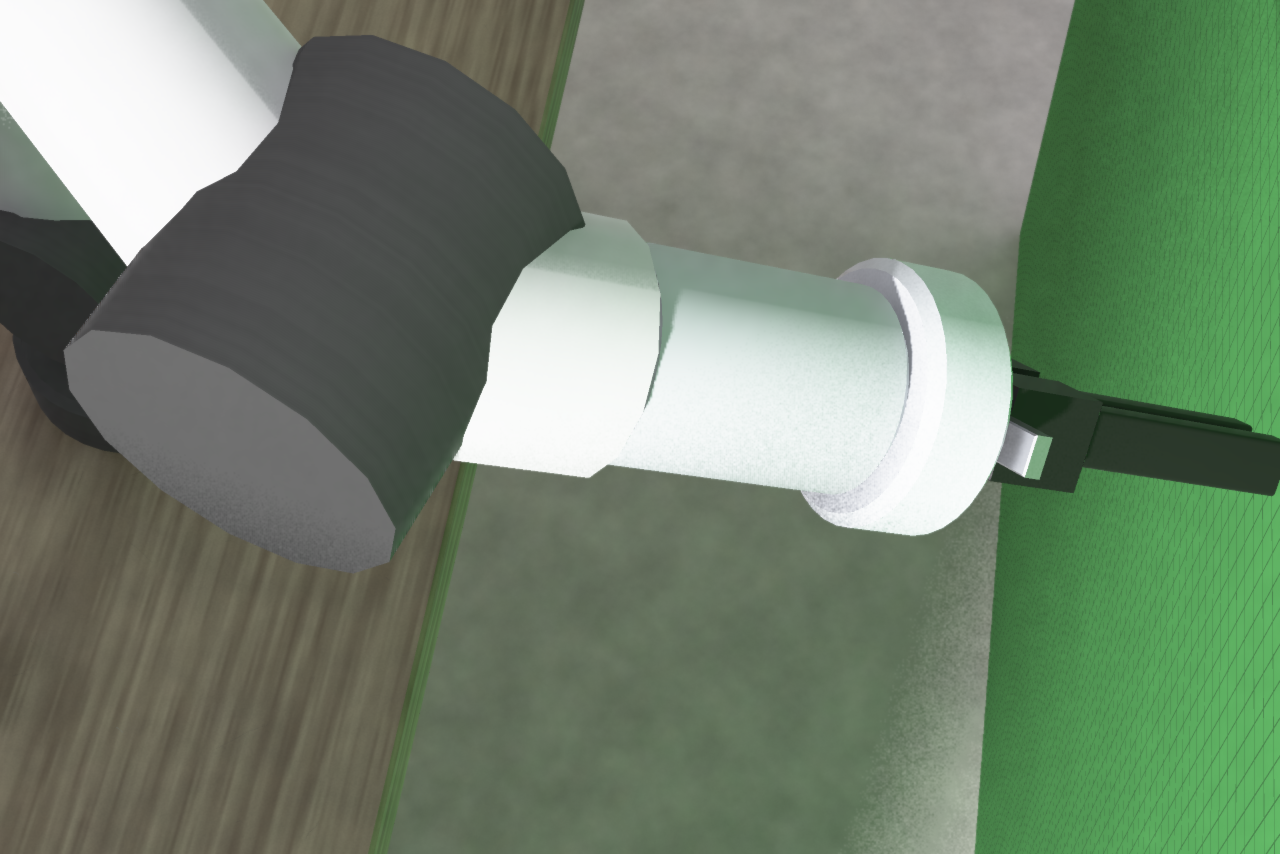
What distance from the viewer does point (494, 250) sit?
46.0 centimetres

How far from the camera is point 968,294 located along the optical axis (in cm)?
54.1

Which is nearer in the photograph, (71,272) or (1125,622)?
(71,272)

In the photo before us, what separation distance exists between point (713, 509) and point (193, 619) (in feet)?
3.66

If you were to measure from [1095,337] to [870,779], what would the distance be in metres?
0.58

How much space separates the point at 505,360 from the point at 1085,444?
0.595 ft

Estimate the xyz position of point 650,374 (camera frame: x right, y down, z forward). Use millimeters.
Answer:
(2, -13, 486)

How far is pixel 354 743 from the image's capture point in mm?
833

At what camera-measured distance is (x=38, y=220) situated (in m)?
0.81

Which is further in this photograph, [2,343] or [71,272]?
[2,343]

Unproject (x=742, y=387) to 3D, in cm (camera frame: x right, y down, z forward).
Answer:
(2.5, -1.0, 50.3)

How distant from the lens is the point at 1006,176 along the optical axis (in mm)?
2159

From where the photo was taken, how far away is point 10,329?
86.7cm

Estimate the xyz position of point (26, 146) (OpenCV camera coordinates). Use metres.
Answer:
(-0.233, -0.107, 0.775)

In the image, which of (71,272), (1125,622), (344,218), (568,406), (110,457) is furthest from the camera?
(1125,622)

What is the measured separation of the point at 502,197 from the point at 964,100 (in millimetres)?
1819

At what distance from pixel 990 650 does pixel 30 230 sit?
1.22 meters

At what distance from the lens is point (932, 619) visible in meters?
1.88

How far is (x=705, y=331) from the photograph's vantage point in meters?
0.50

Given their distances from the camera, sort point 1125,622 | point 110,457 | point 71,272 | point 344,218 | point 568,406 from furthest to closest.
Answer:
point 1125,622, point 110,457, point 71,272, point 568,406, point 344,218

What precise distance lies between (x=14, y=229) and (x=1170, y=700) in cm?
54.0

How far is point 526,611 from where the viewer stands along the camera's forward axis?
1.89m
